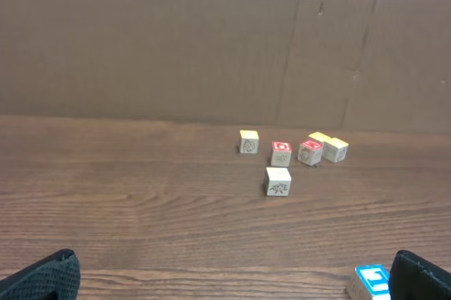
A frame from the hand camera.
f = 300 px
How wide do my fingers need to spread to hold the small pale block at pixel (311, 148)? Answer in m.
~0.037 metres
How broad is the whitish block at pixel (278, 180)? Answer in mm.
~35 millimetres
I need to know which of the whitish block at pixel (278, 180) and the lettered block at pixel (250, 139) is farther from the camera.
The lettered block
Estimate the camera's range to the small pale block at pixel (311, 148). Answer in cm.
~48.8 centimetres
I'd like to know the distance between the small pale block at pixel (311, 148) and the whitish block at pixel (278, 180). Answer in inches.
~4.9 inches
